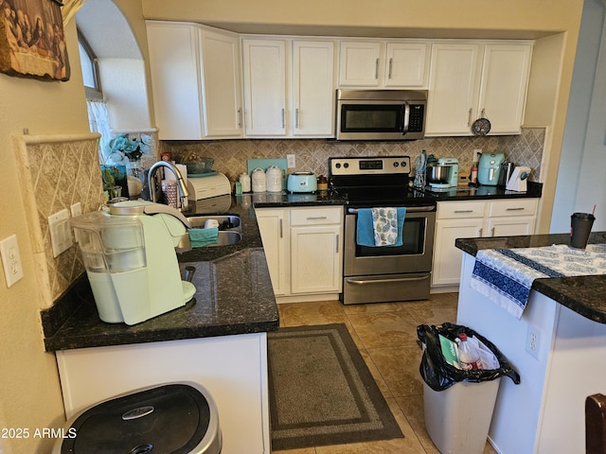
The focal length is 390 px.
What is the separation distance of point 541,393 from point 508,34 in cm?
290

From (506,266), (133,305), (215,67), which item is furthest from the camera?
(215,67)

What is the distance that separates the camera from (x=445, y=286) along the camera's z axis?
141 inches

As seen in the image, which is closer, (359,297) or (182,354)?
(182,354)

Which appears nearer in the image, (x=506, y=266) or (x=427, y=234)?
(x=506, y=266)

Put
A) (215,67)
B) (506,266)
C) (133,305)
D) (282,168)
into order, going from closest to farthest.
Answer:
(133,305) → (506,266) → (215,67) → (282,168)

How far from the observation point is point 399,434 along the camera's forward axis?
1980 mm

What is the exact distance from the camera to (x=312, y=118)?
335 centimetres

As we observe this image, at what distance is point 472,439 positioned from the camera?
5.83 feet

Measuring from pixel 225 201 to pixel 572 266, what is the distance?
7.77 feet

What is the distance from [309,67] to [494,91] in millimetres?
1666

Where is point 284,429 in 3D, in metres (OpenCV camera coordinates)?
(-0.09, 1.04, 2.02)

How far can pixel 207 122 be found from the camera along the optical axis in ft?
10.00

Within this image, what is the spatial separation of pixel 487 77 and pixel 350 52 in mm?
1234

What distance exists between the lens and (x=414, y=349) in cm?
271

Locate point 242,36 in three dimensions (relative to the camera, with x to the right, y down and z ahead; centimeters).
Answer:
(-48, -151, 312)

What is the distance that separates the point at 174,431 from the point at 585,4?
527 centimetres

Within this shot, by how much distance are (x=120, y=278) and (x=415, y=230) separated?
2.62 metres

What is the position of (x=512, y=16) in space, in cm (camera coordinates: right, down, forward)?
(164, -164, 307)

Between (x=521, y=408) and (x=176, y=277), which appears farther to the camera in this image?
(x=521, y=408)

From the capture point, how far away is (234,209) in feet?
9.63

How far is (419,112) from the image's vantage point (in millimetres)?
3391

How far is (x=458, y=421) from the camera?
1741 mm
